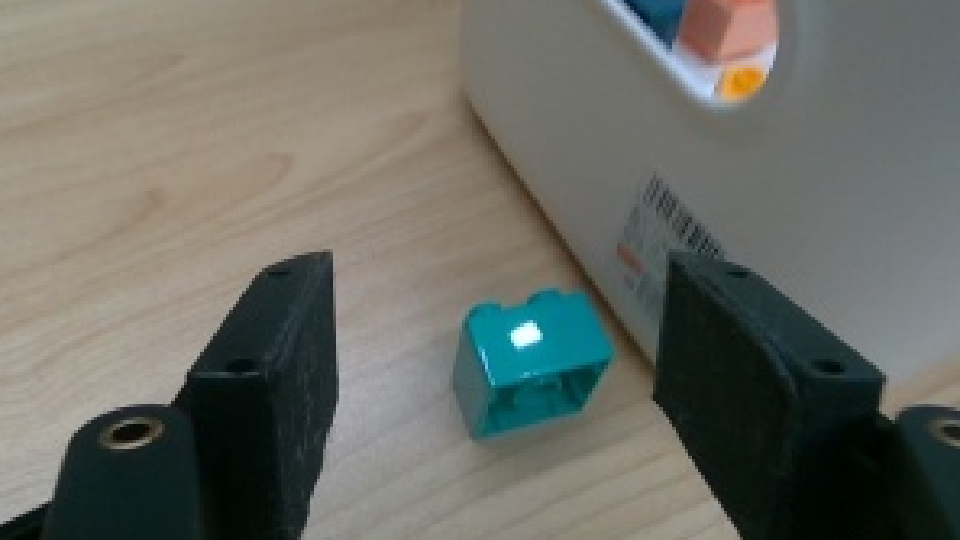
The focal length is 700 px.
Question: Looking at the small teal brick, how wide is it (cm)?
Answer: 4.0

Question: Compute the depth of the bench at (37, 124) in camera coordinates. I need it in cm.
Answer: 23.1

